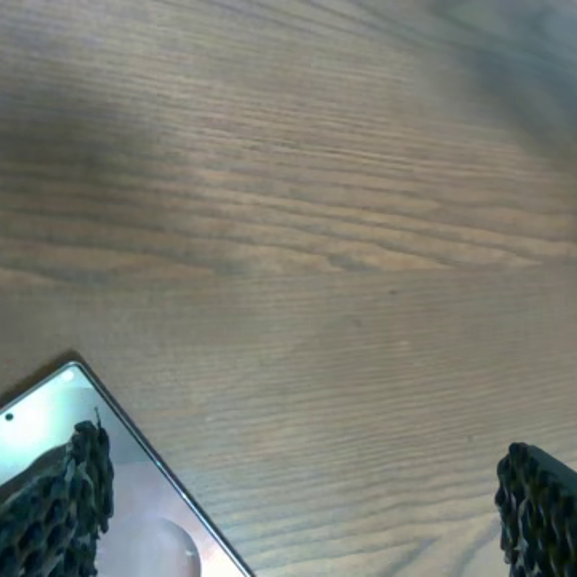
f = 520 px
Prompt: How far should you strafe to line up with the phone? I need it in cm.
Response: Left: 7.5 centimeters.

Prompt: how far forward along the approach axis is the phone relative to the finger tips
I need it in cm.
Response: About 10.4 centimeters.

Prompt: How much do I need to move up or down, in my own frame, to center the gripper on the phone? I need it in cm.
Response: Down: 15.3 centimeters.

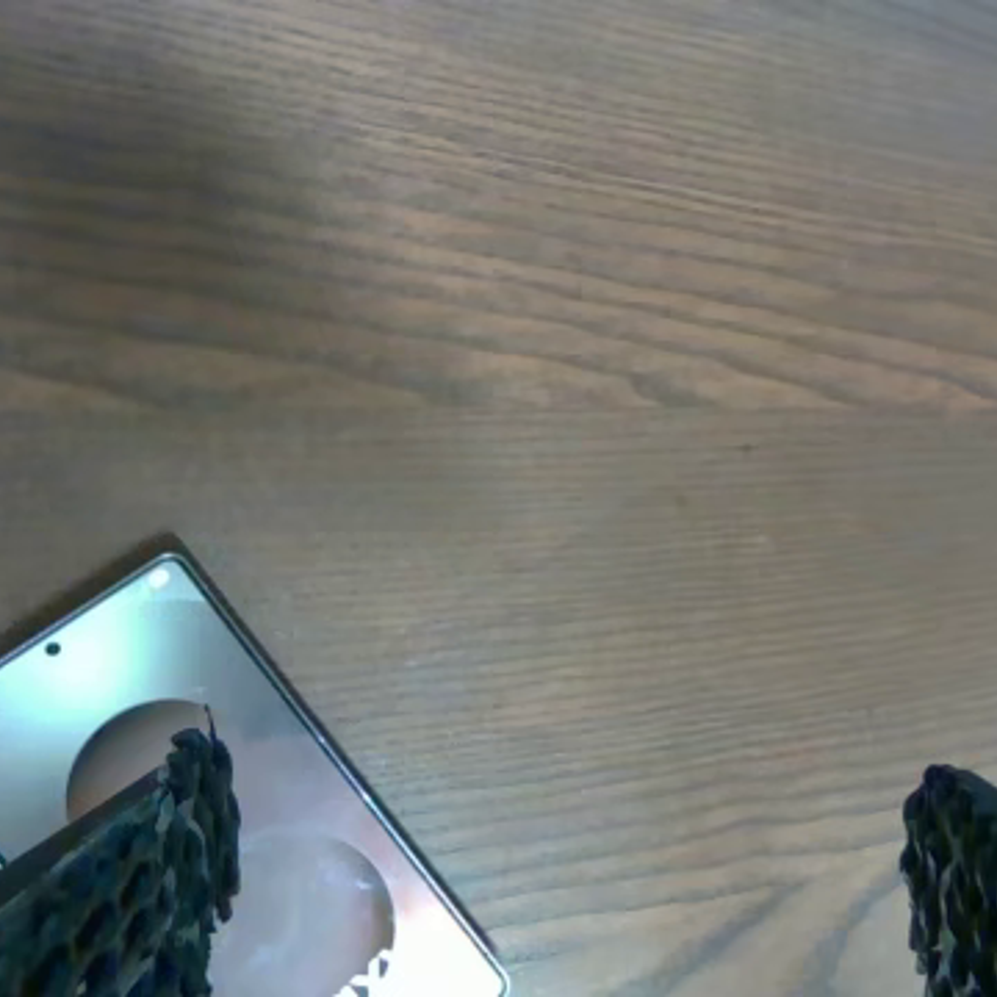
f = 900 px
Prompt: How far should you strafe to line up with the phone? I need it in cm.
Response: Left: 13.9 centimeters.

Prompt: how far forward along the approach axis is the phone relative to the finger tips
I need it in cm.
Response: About 10.3 centimeters.

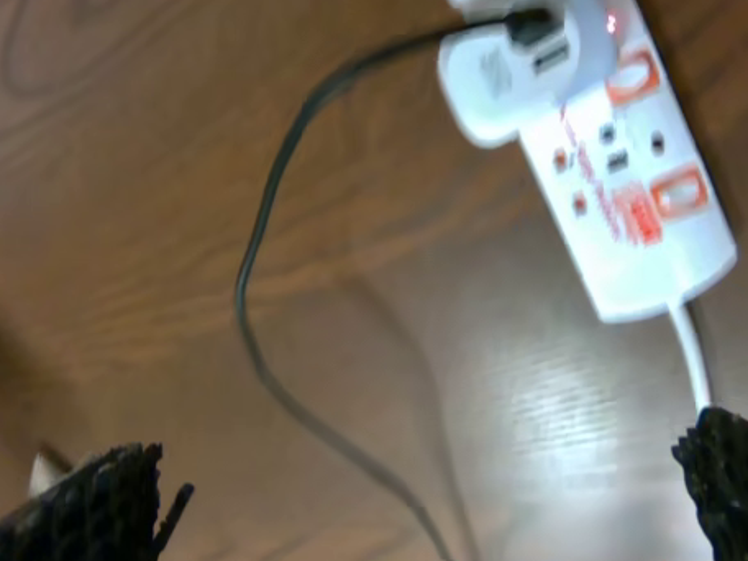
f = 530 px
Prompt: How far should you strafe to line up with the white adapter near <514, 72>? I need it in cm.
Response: Right: 4.3 centimeters.

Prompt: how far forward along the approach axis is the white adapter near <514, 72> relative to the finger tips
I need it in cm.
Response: About 15.2 centimeters.

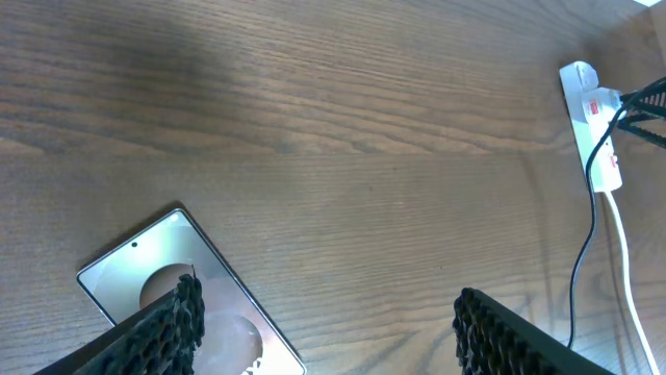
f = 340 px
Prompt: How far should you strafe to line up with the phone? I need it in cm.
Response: Left: 13.6 centimeters.

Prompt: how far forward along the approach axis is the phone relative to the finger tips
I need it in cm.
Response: About 10.6 centimeters.

